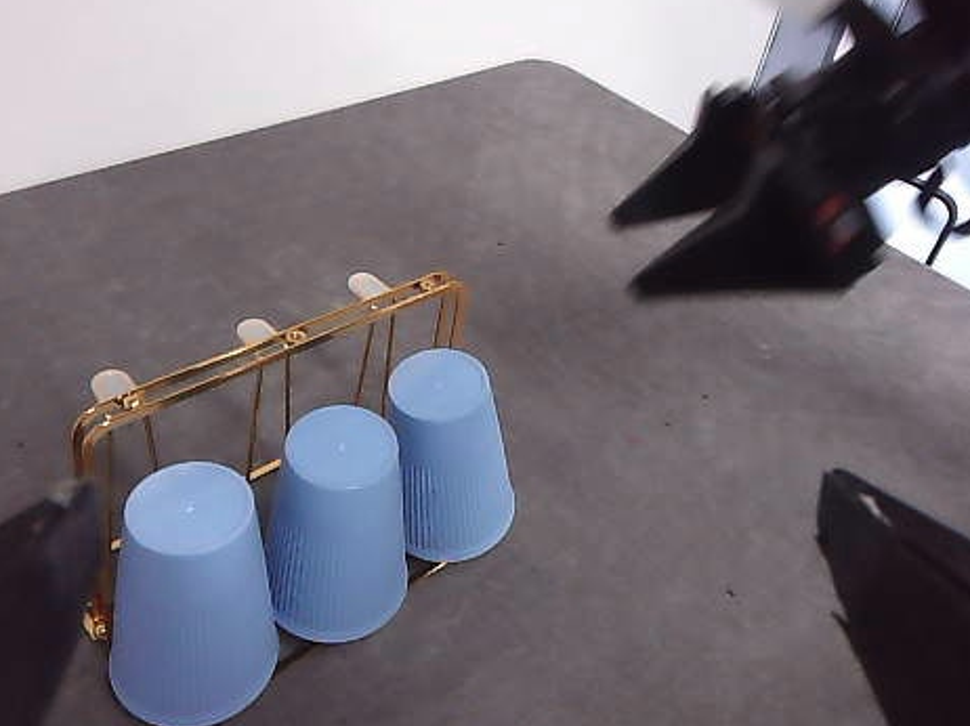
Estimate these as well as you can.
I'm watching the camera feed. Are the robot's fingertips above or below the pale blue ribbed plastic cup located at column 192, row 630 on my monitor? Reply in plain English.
The robot's fingertips appear above the pale blue ribbed plastic cup located at column 192, row 630 in the picture.

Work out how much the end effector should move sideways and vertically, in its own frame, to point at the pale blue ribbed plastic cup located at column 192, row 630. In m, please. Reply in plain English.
To line the gripper up with the pale blue ribbed plastic cup located at column 192, row 630 in its own frame, it should move 0.12 m to the left and 0.23 m down.

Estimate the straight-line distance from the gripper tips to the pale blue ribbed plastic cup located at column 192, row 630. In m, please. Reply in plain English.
From the end effector fingertips to the pale blue ribbed plastic cup located at column 192, row 630 it is 0.36 m.

